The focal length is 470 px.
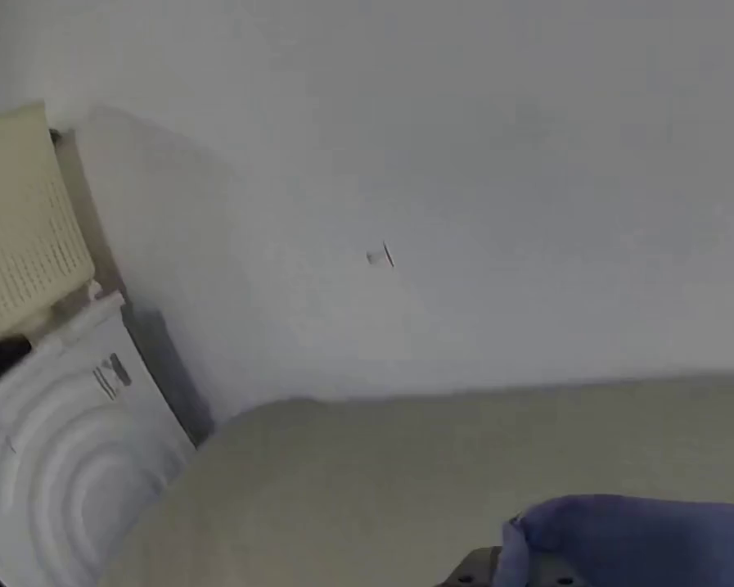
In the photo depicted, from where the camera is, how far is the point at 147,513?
0.70 meters

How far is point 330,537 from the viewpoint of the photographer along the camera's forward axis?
519 millimetres

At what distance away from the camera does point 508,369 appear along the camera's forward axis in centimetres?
78.0

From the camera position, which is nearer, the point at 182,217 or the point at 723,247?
the point at 723,247

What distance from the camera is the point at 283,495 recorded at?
0.63 metres

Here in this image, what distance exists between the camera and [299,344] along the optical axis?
3.228 feet

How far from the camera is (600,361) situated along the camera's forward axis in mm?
694

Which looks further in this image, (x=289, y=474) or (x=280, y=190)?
(x=280, y=190)

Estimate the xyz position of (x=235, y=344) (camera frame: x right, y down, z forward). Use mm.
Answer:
(-308, 107, 1066)

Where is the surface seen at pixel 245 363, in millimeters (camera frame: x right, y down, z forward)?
(-287, 152, 1077)

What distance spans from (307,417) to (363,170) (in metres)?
0.42

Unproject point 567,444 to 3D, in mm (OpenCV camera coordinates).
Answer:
(243, 187, 514)

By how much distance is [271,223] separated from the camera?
880 mm

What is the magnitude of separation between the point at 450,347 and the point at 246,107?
571mm

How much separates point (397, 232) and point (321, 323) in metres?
0.26

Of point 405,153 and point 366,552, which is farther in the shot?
point 405,153

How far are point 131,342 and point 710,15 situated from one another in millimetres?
1217

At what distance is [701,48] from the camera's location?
0.46 metres

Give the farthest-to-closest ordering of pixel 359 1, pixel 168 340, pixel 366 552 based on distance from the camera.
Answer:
pixel 168 340 → pixel 359 1 → pixel 366 552

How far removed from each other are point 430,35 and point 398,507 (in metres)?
0.65

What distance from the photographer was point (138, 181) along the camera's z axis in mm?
970

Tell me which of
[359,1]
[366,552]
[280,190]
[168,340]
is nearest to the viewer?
[366,552]

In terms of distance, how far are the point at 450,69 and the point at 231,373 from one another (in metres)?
0.83
